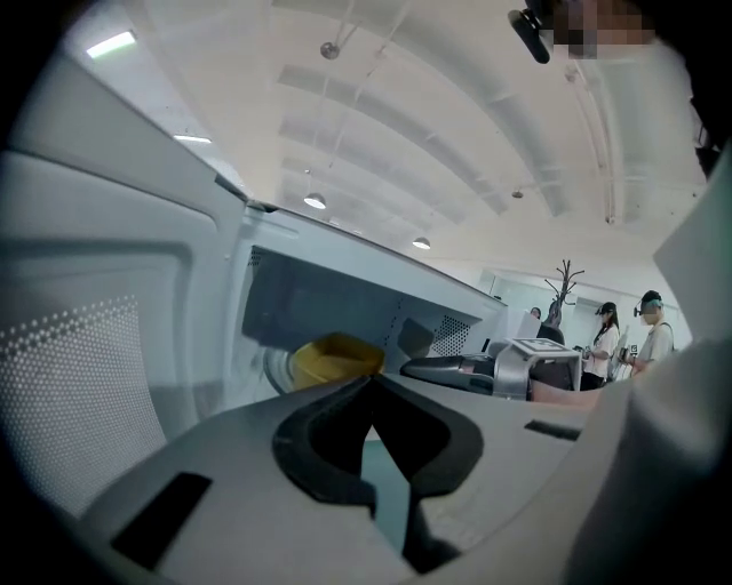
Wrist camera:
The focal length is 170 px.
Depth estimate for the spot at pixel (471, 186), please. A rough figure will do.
The depth is 323 cm.
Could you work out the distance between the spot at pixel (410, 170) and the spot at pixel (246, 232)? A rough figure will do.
About 441 cm.
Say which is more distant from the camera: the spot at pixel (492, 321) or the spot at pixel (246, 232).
Farther: the spot at pixel (492, 321)
